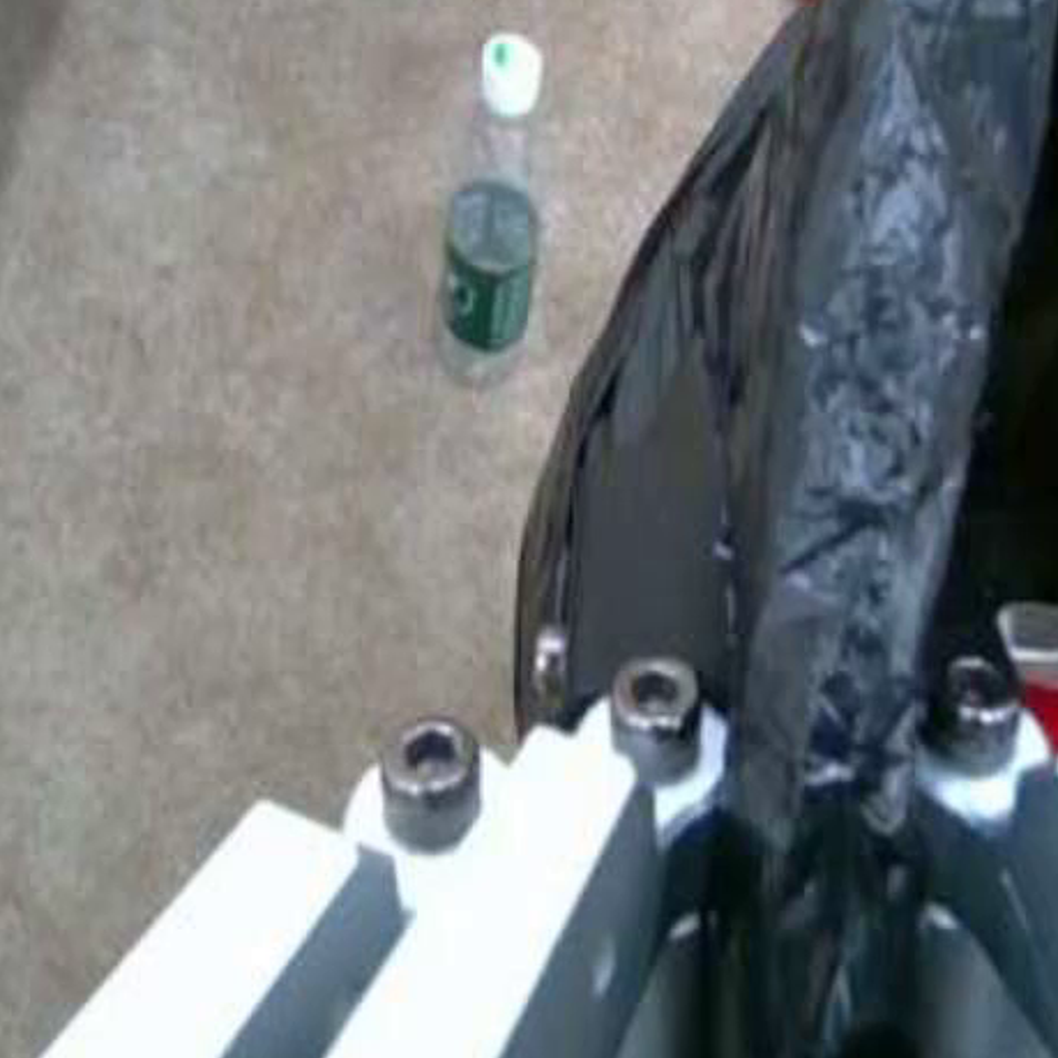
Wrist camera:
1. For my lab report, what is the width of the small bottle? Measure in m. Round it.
0.05m
